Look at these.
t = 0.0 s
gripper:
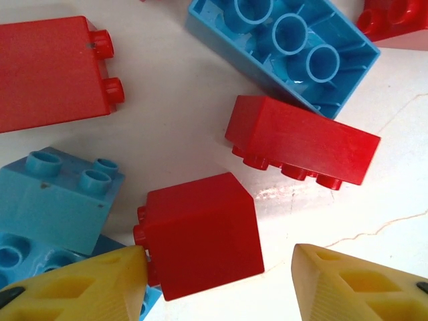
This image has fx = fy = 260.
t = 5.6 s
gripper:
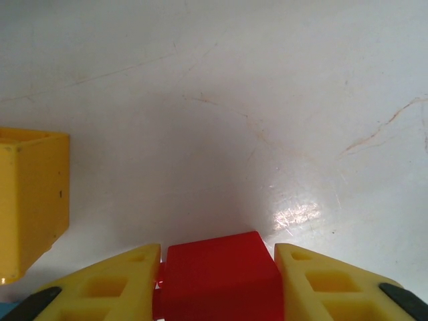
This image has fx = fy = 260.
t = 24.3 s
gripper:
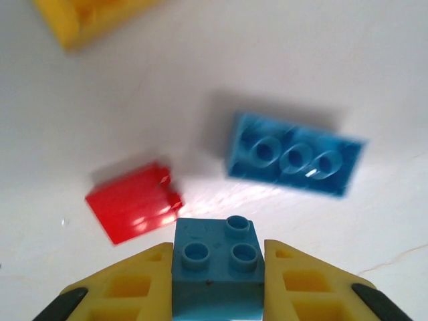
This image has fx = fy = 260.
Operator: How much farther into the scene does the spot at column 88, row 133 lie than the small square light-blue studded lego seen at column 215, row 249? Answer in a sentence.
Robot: That's about 1.9 inches.
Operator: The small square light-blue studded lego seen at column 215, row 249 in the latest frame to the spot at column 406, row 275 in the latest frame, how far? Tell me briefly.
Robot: Roughly 6.8 inches in a straight line.
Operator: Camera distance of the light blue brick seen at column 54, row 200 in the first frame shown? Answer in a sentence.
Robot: I'd say 3.0 inches.
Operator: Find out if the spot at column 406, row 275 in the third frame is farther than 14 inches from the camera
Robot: no
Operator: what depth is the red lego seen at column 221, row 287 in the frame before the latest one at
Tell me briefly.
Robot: 2.7 inches from the camera.
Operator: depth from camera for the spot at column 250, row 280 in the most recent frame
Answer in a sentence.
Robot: I'd say 3.0 inches.
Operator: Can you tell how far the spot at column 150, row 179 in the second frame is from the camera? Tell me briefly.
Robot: Roughly 4.1 inches from the viewpoint.
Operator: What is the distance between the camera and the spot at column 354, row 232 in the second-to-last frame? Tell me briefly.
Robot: 4.6 inches or so.
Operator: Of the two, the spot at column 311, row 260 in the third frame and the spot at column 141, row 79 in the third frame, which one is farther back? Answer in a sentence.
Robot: It would be the spot at column 141, row 79 in the third frame.
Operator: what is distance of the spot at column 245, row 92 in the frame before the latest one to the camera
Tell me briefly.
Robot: About 3.9 inches from the camera.
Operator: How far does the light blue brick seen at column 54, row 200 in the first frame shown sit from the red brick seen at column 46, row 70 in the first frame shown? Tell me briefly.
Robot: Around 1.6 inches.
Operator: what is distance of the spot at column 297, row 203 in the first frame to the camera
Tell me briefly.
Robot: 5.1 inches from the camera.
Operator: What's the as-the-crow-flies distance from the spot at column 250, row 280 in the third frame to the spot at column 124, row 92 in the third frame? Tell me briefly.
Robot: About 4.2 inches, straight-line.
